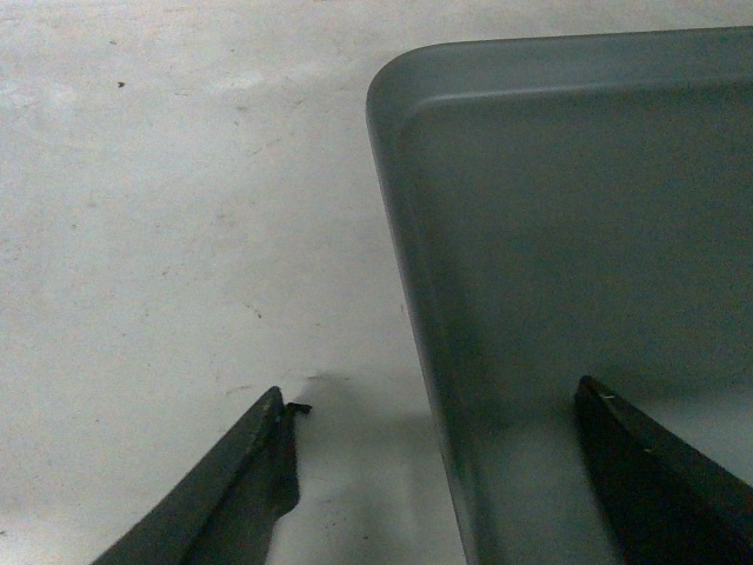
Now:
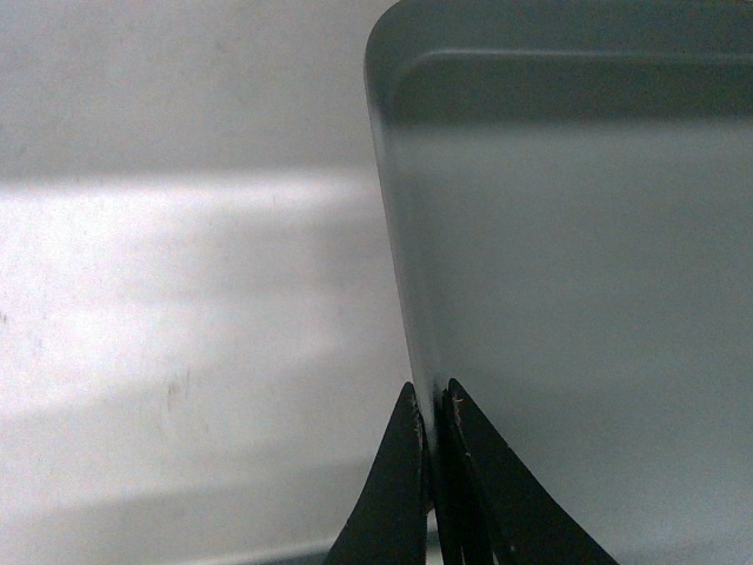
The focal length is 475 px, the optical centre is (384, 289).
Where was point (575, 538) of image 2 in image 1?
on the gripper
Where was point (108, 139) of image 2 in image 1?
[33, 387]
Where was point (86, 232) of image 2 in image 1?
out of view
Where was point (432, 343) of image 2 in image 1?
moved
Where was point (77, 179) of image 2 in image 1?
out of view
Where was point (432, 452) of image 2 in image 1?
on the gripper
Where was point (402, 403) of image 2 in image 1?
on the gripper
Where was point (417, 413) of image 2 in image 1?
on the gripper
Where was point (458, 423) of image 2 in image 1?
on the gripper
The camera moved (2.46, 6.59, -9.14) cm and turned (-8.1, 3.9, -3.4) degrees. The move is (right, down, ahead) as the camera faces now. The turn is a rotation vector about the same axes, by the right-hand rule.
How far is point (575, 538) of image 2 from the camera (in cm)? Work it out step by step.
In image 1: it moves with the camera, so can't triangulate
Estimated depth ~ 6.2 cm
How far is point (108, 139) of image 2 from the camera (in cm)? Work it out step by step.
In image 1: (33, 387)
Lens distortion: small
With the camera's turn undone = (33, 387) rotated by (8.1, -3.9, 3.4) degrees = (-17, 299)
Shift in y = 299 - 139 = 160 px
Pixels from centre = 299 - 289 = 10 px
Depth = (focal length * move down - pixels from centre * move ahead) / shift = (475 * 6.59 - 10 * (-9.14)) / 160 = (3130.25 - (-91.4)) / 160 = 3221.65 / 160 = 20.1 cm
